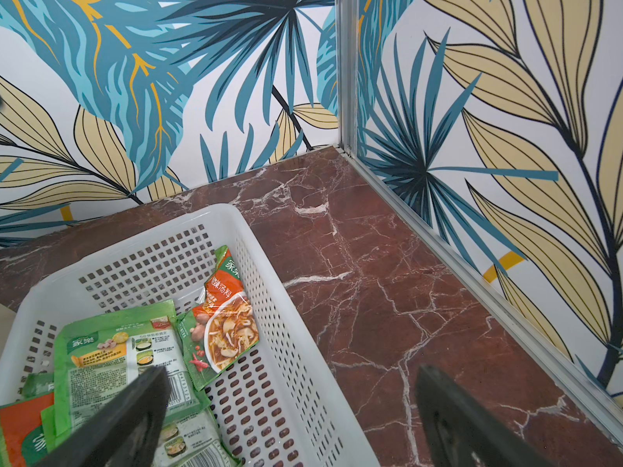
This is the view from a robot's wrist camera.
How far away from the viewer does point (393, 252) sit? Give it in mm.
approx. 420 mm
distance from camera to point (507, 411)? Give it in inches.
approx. 10.9 in
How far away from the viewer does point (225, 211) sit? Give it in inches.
approx. 13.9 in
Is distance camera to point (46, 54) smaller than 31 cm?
no
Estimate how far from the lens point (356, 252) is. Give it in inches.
approx. 16.7 in
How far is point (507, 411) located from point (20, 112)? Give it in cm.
approx. 81.4 cm
